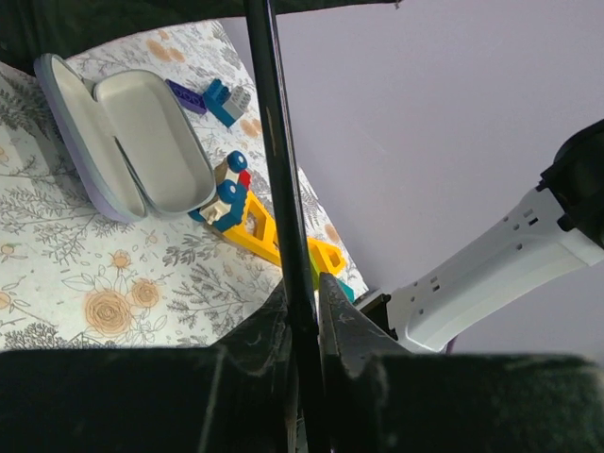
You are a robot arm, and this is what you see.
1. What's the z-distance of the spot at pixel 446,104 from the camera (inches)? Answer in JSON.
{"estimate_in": 27.0}
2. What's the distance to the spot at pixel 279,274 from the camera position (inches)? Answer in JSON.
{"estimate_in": 22.1}
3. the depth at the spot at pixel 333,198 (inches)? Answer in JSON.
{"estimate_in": 31.6}
